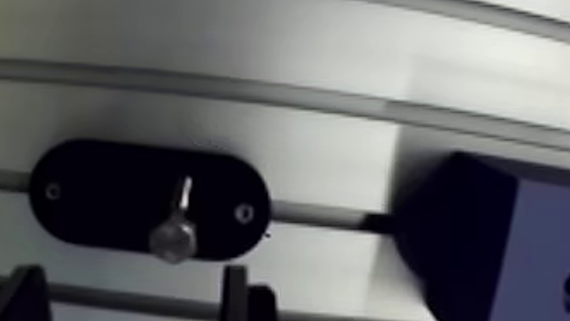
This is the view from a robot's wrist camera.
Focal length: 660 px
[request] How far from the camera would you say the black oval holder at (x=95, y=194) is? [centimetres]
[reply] Around 27.2cm
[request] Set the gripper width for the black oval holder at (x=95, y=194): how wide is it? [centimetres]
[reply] Around 4.5cm
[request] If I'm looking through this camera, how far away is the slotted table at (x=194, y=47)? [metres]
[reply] Around 0.268m
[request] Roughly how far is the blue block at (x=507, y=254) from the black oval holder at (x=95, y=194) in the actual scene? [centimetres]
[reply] Around 16.6cm
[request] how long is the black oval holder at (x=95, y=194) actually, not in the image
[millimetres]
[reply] Around 104mm
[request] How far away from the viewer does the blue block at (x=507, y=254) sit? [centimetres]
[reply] Around 21.8cm
